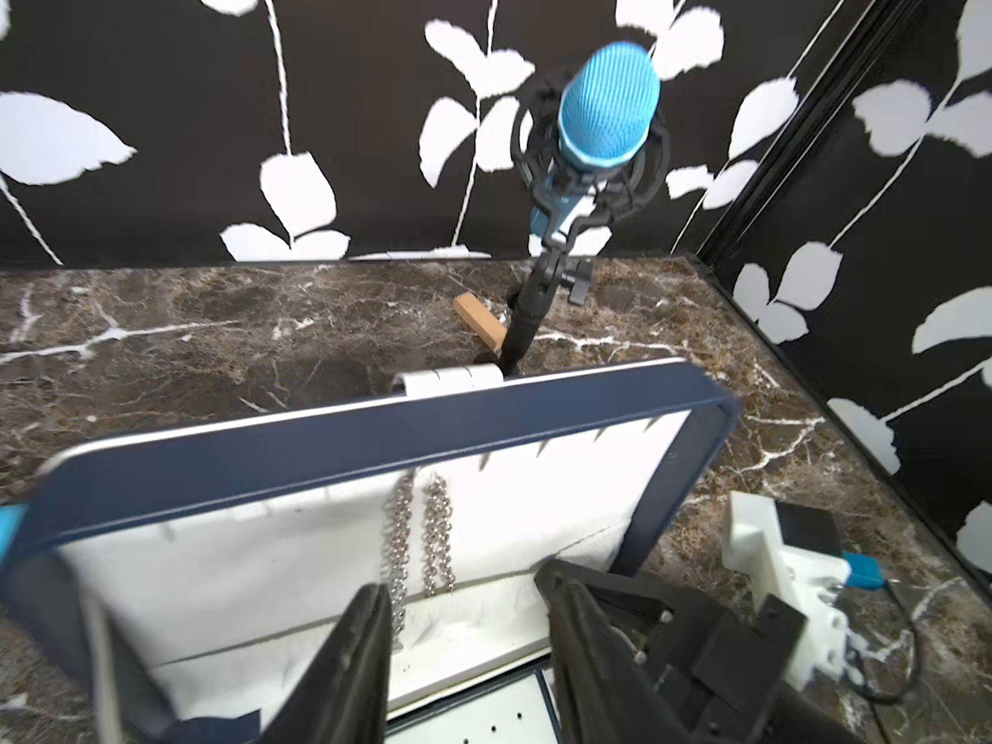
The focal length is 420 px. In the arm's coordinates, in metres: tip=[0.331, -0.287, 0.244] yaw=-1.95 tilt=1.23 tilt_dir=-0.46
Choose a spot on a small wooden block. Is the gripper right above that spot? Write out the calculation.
Small wooden block: pixel (469, 307)
Going straight down, the gripper lands at: (388, 714)
Offset right in the image ≈ 0.046 m
Offset up in the image ≈ 0.342 m
Image right, in the arm's axes = (cos(yaw), sin(yaw)) = (cos(-1.95), sin(-1.95)) = (-0.370, -0.929)
Image up, in the arm's axes = (-sin(yaw), cos(yaw)) = (0.929, -0.370)
Move = offset right * image right + offset up * image up = 0.046 * (-0.370, -0.929) + 0.342 * (0.929, -0.370) = (0.301, -0.169) m
New position = tip + move = (0.331, -0.287) + (0.301, -0.169) = (0.632, -0.456) m
Distance to move = sqrt(0.301^2 + (-0.169)^2) = 0.345 m
Lined up (within 0.02 m)? 0.345 >= 0.02, so no
